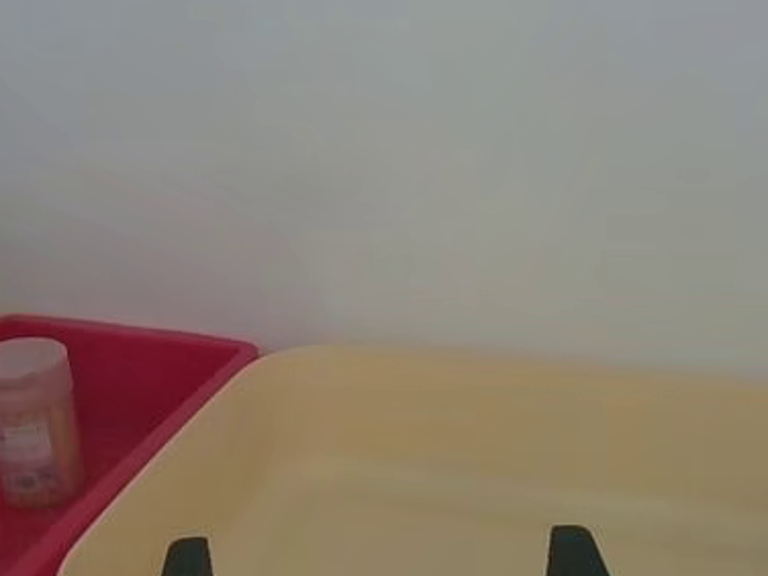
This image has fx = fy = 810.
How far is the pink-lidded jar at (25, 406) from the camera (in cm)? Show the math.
True size: about 8.9 cm
Endpoints: (12, 339), (45, 505)
Size in the image = sqrt((45 - 12)^2 + (505 - 339)^2) = 169 px
Depth = focal length * true size / size in the image = 810 * 8.9 / 169 = 42.7 cm
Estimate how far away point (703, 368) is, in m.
0.402
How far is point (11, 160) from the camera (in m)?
0.466
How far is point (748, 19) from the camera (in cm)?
34.0
